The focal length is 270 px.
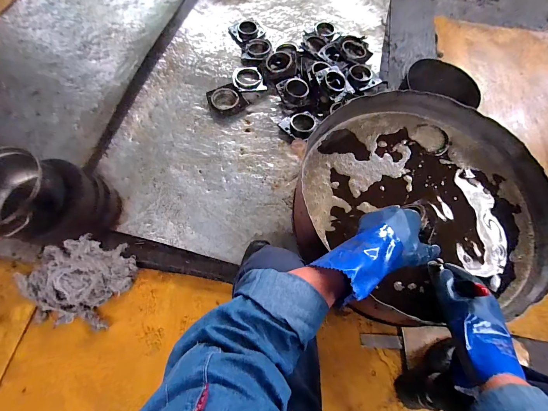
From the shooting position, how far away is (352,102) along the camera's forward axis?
700 mm

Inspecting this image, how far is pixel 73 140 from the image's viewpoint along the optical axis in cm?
108.2

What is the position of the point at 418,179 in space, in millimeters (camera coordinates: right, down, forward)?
(372, -68, 688)

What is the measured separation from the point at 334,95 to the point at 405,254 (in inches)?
34.61

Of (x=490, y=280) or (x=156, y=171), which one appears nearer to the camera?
(x=490, y=280)

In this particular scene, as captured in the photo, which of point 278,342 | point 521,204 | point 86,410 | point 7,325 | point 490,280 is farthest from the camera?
point 7,325

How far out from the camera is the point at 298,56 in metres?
1.159

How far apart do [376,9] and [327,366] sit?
1606 millimetres

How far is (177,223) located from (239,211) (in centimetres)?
21.6

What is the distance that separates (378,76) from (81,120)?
1.273m

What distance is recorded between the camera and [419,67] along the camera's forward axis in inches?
43.95

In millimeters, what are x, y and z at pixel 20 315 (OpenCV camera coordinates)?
(-806, 350, 845)

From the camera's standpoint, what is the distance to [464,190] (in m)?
0.687

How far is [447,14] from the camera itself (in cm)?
138.1

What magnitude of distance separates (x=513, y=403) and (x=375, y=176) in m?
0.482

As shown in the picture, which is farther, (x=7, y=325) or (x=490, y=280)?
(x=7, y=325)

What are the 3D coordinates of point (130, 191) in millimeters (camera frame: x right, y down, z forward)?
(-522, -52, 963)

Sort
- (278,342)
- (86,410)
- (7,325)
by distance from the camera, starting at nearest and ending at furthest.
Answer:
(278,342) → (86,410) → (7,325)

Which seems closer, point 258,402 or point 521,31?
point 258,402

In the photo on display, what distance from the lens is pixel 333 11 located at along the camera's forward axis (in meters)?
1.343

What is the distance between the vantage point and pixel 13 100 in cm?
111.0

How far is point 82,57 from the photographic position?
118.9cm

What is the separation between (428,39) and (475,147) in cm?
89.2
